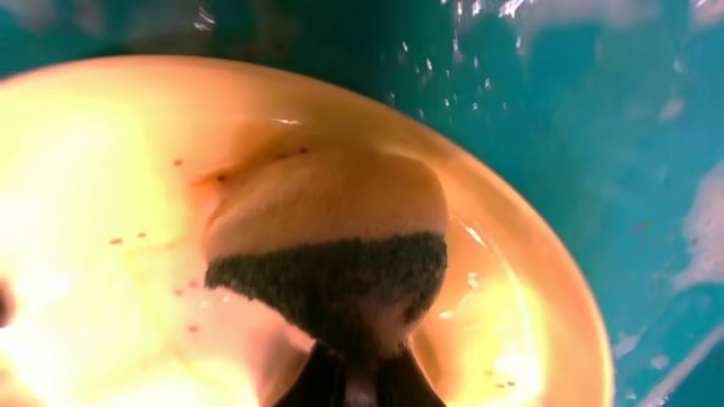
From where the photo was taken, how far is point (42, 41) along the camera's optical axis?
0.080 metres

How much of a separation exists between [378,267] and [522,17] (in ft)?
0.205

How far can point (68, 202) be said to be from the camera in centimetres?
9.4

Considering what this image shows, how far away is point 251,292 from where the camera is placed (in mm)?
79

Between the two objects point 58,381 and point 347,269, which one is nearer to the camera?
point 347,269

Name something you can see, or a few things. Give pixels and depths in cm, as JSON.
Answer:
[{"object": "sponge", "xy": [339, 256], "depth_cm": 7.7}, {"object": "plate", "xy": [102, 204], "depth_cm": 9.5}]

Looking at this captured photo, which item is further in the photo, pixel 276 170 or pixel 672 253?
pixel 672 253

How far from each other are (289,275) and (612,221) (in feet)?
0.302

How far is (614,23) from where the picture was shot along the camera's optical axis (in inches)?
3.16

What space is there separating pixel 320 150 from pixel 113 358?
0.097 meters

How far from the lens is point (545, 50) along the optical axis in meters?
0.083

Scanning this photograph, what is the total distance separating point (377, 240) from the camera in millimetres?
78

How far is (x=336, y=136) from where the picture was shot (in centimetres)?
8.7

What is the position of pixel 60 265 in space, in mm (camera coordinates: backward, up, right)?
(-102, -18, -83)

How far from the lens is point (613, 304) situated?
0.119 metres

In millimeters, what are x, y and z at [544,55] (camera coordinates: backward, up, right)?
(-83, 33, 42)

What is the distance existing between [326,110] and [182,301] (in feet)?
0.236
